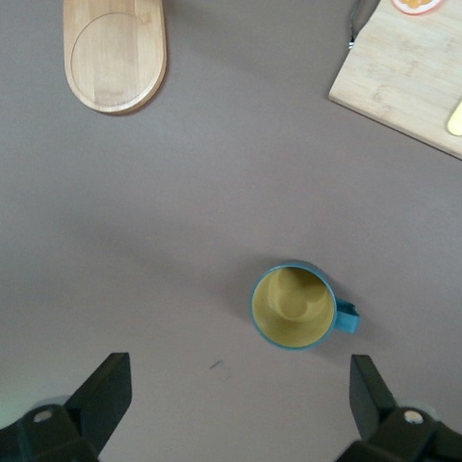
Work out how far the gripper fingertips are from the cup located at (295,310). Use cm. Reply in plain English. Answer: Straight-line range from the fingertips to the cup located at (295,310): 28.0 cm.
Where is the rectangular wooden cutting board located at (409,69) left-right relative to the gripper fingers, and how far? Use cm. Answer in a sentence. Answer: The off-center distance of the rectangular wooden cutting board located at (409,69) from the gripper centerline is 17.2 cm right.
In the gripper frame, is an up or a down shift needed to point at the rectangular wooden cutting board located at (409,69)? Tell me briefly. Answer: Move the gripper up.
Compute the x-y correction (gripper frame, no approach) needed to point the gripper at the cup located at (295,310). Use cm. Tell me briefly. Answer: The gripper should go 4.8 cm right and 5.0 cm down.
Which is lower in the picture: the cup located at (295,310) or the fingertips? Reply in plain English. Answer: In the picture, the fingertips appear lower than the cup located at (295,310).
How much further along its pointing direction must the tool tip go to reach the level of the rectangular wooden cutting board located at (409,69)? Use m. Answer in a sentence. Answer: In the gripper's forward direction, the gap from the tips to the rectangular wooden cutting board located at (409,69) measures 0.269 m.
